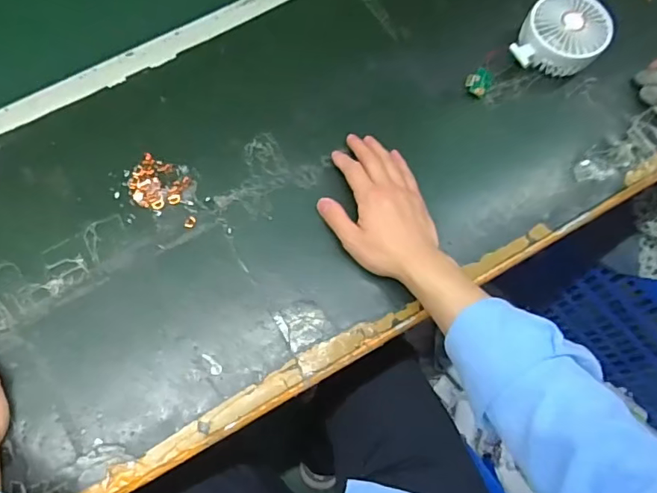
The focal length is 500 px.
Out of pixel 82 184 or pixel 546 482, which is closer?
pixel 546 482

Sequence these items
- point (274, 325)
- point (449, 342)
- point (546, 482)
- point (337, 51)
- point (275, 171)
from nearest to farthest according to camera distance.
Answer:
point (546, 482) < point (449, 342) < point (274, 325) < point (275, 171) < point (337, 51)

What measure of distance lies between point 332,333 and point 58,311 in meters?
0.275

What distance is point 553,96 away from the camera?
0.603 metres

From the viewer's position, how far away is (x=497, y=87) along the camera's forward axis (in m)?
0.603

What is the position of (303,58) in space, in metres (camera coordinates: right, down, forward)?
(-0.032, -0.217, 0.593)

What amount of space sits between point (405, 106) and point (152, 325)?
0.367 m

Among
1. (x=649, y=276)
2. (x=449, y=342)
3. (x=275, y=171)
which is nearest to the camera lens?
(x=449, y=342)

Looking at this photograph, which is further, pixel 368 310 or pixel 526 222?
pixel 526 222

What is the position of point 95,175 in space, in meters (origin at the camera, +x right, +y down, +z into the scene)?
(-0.252, -0.076, 0.515)

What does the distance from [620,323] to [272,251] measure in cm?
77.7

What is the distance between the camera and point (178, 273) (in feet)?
1.620

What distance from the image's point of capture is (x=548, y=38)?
58.2 cm

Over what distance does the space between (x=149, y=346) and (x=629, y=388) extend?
973 millimetres

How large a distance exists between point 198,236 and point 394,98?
0.891ft

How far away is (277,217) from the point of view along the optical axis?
1.721 feet

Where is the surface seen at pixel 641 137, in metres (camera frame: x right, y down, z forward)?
(0.333, -0.115, 0.594)

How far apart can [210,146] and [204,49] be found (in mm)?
128

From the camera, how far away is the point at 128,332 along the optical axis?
1.531ft

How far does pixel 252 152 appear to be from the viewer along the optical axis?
1.791ft

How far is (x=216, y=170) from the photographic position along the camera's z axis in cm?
53.6

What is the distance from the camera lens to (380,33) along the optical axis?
60.8cm
